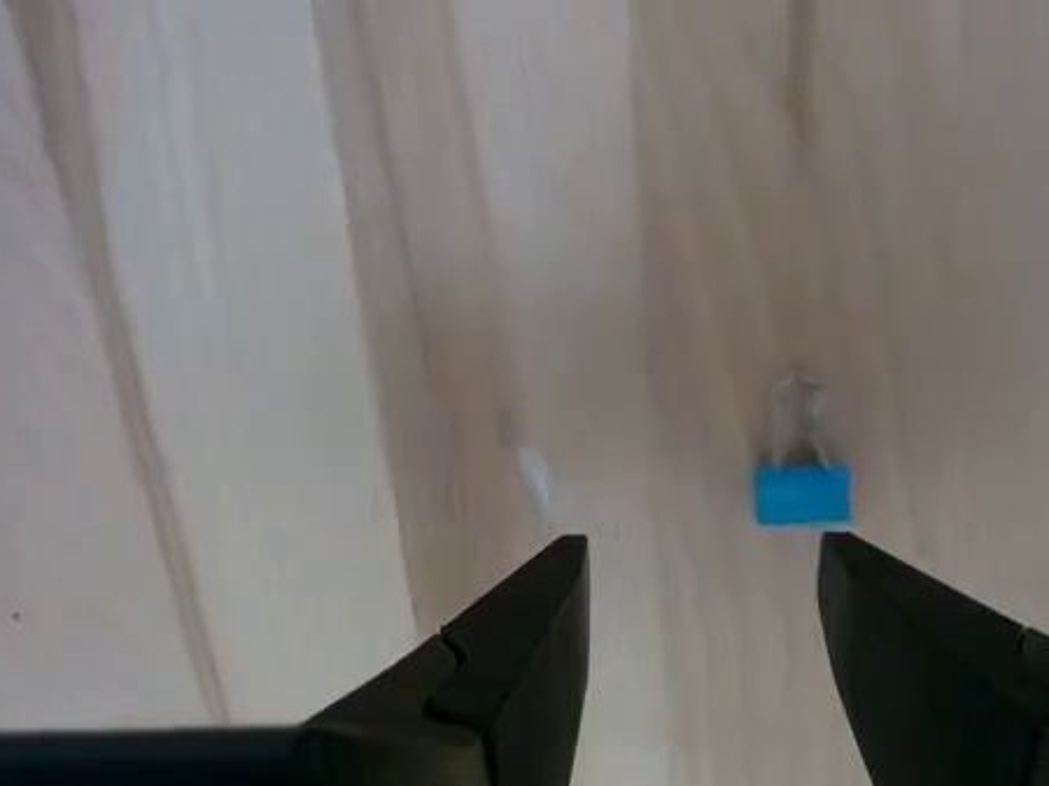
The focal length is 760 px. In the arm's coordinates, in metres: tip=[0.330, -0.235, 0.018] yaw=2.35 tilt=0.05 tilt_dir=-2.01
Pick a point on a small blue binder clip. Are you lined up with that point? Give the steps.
Small blue binder clip: pixel (800, 481)
Where the gripper would land: (689, 495)
Offset right in the image: about 0.018 m
Offset up in the image: about 0.004 m
Image right, in the arm's axes = (cos(yaw), sin(yaw)) = (cos(2.35), sin(2.35)) = (-0.703, 0.711)
Image up, in the arm's axes = (-sin(yaw), cos(yaw)) = (-0.711, -0.703)
Move = offset right * image right + offset up * image up = 0.018 * (-0.703, 0.711) + 0.004 * (-0.711, -0.703) = (-0.015, 0.010) m
Target = tip + move = (0.330, -0.235) + (-0.015, 0.010) = (0.315, -0.225) m
Length of the move = sqrt((-0.015)^2 + 0.010^2) = 0.018 m
Lined up (within 0.02 m)? 0.018 < 0.02, so yes
